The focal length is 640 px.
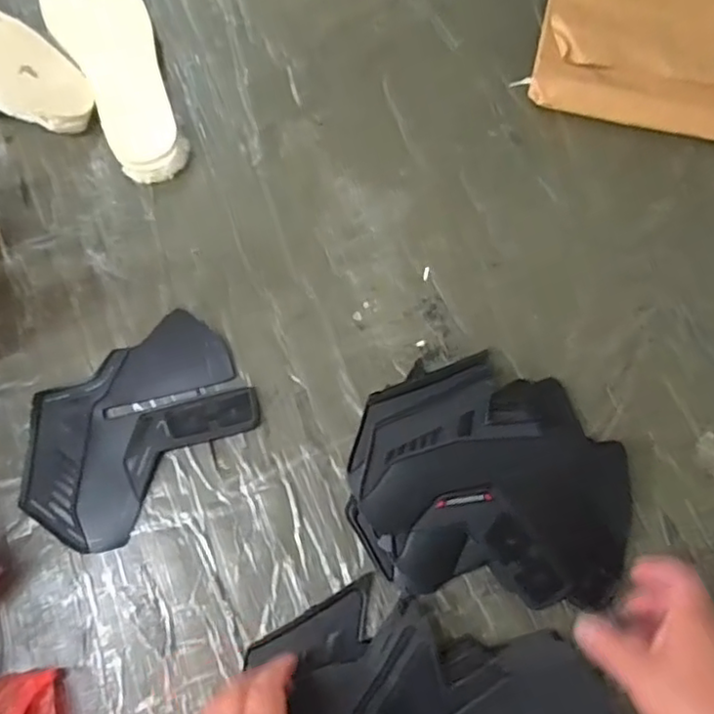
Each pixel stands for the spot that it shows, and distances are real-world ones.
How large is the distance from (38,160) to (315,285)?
286mm

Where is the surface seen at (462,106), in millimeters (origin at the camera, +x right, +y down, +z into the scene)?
(101, -239, 614)

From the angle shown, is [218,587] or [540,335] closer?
[218,587]

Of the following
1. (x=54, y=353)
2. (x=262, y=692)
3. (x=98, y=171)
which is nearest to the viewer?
(x=262, y=692)

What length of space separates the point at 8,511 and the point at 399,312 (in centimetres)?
34.9

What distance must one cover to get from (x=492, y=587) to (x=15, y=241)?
19.51 inches

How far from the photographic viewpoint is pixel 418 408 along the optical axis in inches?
19.51

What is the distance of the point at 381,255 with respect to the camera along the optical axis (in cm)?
56.8

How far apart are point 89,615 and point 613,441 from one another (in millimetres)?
425

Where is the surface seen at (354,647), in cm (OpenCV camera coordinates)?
(-0.2, 21.0, 46.3)

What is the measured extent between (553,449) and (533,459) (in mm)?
17

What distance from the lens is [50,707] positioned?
1.439ft

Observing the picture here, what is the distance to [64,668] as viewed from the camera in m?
0.457

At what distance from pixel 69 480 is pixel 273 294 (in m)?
0.222

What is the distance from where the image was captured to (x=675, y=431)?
0.522 metres

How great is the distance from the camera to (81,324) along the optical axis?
1.771ft

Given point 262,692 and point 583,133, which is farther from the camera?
point 583,133

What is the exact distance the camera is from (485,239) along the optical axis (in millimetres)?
574

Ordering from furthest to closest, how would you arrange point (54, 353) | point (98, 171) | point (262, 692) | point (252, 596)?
point (98, 171) > point (54, 353) > point (252, 596) > point (262, 692)

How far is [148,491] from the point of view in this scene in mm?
500

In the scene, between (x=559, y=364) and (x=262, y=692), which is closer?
(x=262, y=692)

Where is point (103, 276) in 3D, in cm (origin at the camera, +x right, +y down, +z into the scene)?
(-22.1, -7.0, 55.6)

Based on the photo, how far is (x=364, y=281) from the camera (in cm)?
55.8
